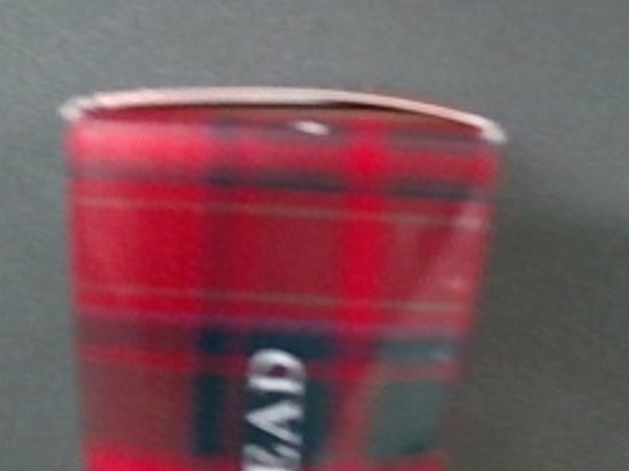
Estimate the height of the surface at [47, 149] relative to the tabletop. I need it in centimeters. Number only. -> 0.0
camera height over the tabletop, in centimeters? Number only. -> 19.5
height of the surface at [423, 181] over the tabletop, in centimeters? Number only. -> 10.2
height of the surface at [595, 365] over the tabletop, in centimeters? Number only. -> 0.0
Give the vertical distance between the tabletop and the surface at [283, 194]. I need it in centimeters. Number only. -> 10.7
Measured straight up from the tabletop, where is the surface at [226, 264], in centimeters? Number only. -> 10.7
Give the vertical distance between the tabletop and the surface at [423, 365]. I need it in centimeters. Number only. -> 10.2
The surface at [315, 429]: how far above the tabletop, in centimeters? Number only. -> 10.7
